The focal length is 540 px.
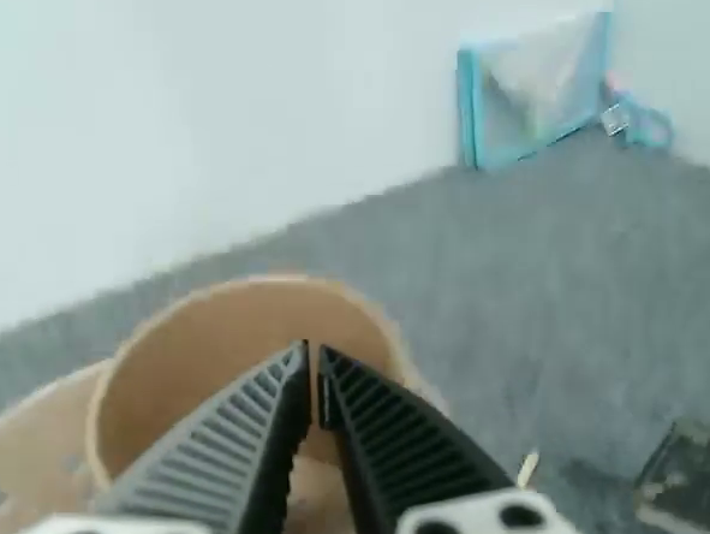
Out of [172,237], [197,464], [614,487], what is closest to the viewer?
[197,464]

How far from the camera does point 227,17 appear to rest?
1.270 ft

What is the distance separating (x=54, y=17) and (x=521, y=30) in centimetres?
42.9

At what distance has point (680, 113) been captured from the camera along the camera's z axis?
56.8 cm

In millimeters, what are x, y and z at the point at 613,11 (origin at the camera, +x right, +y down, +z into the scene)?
(284, -281, 595)

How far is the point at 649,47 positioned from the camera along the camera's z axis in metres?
0.575

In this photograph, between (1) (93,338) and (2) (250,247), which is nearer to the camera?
(1) (93,338)

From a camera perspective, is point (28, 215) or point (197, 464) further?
point (28, 215)

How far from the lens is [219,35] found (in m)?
0.390

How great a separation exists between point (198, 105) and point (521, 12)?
0.344 m

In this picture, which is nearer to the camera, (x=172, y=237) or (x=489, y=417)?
(x=489, y=417)

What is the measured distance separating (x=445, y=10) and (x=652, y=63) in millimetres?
253

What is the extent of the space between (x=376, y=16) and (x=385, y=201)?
0.510ft

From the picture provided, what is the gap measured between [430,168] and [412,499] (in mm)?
516

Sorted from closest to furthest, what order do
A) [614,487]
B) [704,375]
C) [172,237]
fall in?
[614,487]
[704,375]
[172,237]

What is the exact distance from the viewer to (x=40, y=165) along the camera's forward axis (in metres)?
0.362

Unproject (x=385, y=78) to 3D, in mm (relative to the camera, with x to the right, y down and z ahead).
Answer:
(27, -169, 488)

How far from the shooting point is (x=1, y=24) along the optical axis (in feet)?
1.027

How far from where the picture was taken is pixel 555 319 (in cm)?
37.3

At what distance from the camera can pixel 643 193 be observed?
502mm

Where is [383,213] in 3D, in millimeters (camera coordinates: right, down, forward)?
(26, -48, 481)

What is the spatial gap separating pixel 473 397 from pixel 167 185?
0.273 m

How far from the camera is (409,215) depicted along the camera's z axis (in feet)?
1.564
